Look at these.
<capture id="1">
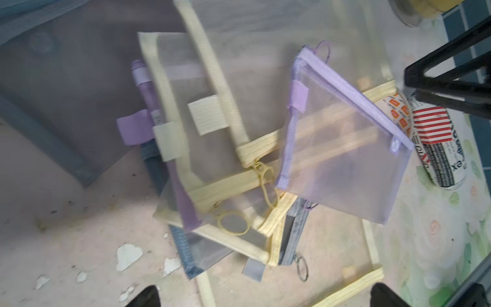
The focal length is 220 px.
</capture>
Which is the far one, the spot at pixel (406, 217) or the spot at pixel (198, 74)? spot at pixel (406, 217)
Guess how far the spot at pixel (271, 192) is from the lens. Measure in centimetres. 18
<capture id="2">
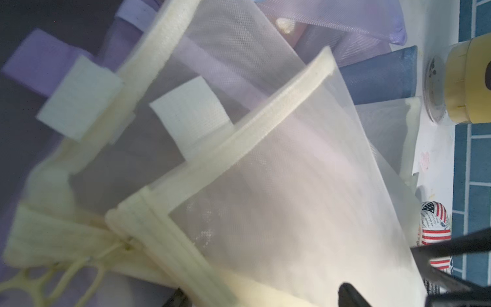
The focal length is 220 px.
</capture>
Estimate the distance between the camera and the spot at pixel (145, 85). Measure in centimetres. 10
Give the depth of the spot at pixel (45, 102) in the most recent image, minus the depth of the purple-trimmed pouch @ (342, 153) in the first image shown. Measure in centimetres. -11
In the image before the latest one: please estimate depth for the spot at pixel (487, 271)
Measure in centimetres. 36
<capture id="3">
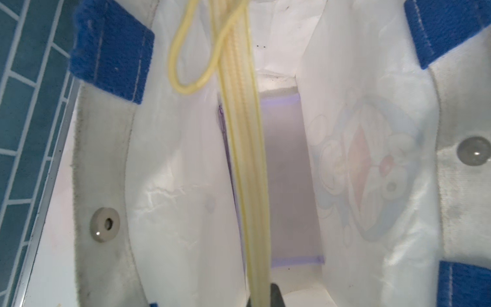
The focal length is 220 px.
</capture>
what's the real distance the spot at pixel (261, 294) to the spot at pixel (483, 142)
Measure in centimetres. 12
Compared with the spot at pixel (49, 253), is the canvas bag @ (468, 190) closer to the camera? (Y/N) Y
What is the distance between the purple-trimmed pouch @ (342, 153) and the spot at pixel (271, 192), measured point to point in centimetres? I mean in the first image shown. 8
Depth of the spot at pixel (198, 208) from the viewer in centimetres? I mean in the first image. 15
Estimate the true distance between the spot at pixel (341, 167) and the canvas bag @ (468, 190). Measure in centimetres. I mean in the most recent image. 12
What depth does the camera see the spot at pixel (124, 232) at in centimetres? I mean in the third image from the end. 19
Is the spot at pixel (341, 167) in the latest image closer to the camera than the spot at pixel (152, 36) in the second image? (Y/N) N
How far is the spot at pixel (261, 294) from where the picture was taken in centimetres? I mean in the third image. 8
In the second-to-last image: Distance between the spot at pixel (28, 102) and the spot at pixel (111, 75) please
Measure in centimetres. 4
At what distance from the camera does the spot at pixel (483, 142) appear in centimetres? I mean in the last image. 9
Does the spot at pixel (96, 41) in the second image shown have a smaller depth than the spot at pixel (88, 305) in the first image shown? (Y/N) Y
